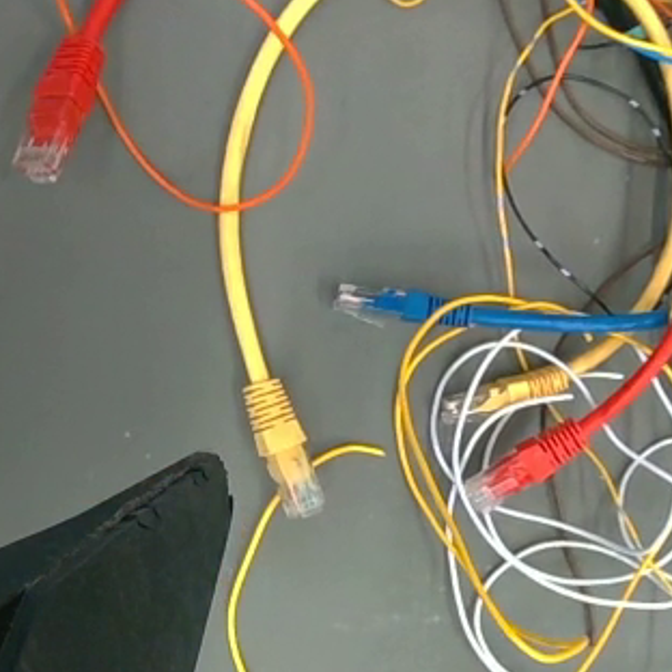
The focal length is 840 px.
### I need the yellow plug at (272, 416) at the red plug at (61, 102). Do I move it left or right in the picture?
Left.

### Which way does the red plug at (61, 102) have to go in the picture to reach the yellow plug at (272, 416)? Up or down?
Down.

